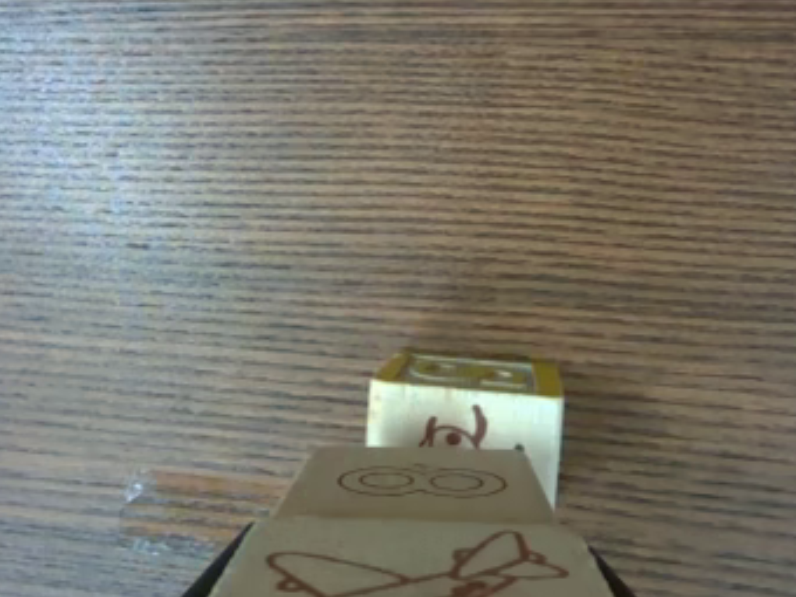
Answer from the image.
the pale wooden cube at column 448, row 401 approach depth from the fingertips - 2.6 cm
